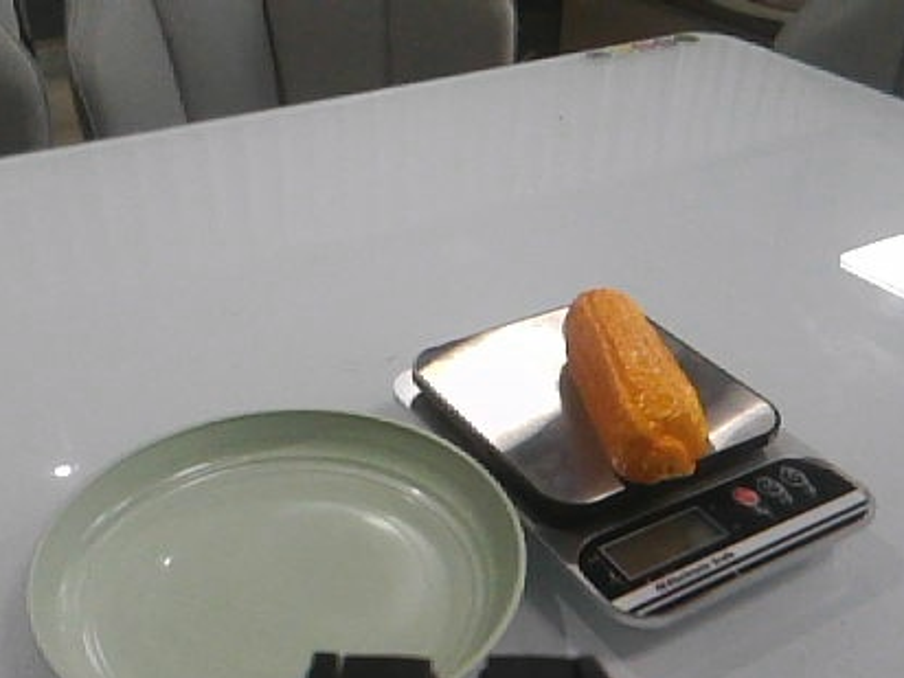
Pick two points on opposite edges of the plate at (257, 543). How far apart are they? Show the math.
Physical size ≈ 19.2 cm
Opposite edges: (39, 644), (505, 500)
Apparent size = sqrt((505 - 39)^2 + (644 - 500)^2) = 488 px
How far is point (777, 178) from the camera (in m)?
0.82
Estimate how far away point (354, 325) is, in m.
0.64
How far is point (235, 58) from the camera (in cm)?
115.0
